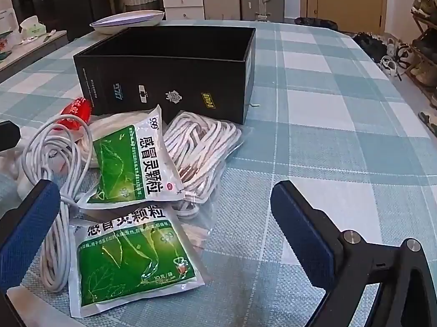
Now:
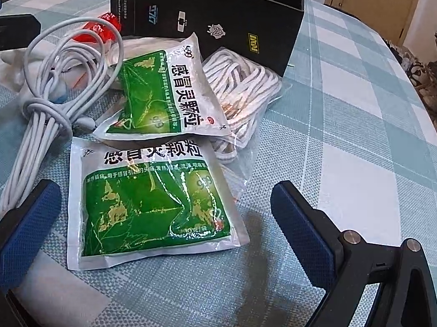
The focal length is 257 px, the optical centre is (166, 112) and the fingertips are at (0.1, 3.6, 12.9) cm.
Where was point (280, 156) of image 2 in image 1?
[245, 200]
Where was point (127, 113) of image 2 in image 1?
[102, 187]
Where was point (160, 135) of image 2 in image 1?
[128, 202]
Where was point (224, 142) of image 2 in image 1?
[185, 202]
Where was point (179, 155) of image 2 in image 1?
[144, 220]
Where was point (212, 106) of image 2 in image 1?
[172, 173]
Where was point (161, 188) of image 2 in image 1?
[131, 248]
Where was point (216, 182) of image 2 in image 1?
[179, 236]
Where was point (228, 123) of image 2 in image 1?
[185, 186]
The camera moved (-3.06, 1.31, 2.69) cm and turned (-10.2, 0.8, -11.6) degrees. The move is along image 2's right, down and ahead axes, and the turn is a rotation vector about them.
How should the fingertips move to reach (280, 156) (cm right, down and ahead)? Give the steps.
Match in image 1: (245, 200)
Lens distortion: too large to triangulate
Depth ≈ 15.0 cm
Right of the camera ≈ 7.3 cm
Down from the camera ≈ 2.8 cm
From the fingertips = (right, down, depth) - fingertips = (7.3, 2.8, 15.0) - (0.1, 3.6, 12.9) = (7.2, -0.8, 2.1) cm
Between the fingers? no
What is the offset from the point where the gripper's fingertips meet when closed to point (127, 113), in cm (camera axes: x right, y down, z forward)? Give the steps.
Match in image 1: (102, 187)
Lens distortion: too large to triangulate
Depth ≈ 13.8 cm
Right of the camera = (x - centre x) · depth / focal length = (127 - 166) · 13.8 / 257 = -2.1 cm
Down from the camera = (y - centre y) · depth / focal length = (113 - 112) · 13.8 / 257 = 0.1 cm
From the fingertips = (right, down, depth) - fingertips = (-2.1, 0.1, 13.8) - (0.1, 3.6, 12.9) = (-2.2, -3.5, 0.9) cm
Between the fingers? no
